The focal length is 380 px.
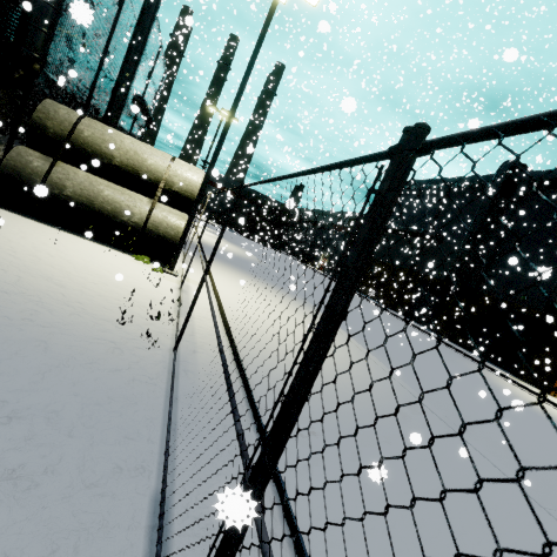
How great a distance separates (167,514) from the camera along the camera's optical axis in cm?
313

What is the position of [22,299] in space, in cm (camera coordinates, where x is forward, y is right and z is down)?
(611, -406, 34)

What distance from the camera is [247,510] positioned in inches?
50.8

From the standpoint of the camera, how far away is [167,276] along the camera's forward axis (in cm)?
1207

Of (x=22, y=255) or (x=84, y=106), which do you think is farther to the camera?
(x=84, y=106)

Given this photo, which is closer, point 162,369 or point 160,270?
point 162,369

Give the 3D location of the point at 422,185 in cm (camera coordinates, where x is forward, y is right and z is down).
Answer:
(4511, 1739, -1116)

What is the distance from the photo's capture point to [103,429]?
3840 mm

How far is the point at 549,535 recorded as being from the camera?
5.14m

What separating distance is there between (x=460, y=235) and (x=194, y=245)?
2675 cm

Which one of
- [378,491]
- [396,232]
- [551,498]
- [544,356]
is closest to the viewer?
[378,491]

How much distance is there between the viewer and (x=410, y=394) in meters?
9.59

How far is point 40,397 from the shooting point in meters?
3.93

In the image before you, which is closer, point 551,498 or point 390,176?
point 390,176

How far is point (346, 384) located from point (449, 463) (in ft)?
8.28

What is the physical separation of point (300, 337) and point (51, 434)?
7.67m

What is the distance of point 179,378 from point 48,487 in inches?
105

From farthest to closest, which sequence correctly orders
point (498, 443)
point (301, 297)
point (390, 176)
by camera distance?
point (301, 297)
point (498, 443)
point (390, 176)

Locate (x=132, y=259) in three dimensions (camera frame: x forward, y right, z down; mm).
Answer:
(12448, -4750, -609)

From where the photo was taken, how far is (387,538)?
3.68 meters

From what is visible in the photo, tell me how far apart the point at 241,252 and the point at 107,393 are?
28272 millimetres

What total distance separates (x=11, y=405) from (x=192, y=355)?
3.17 m

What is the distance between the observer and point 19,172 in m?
11.7
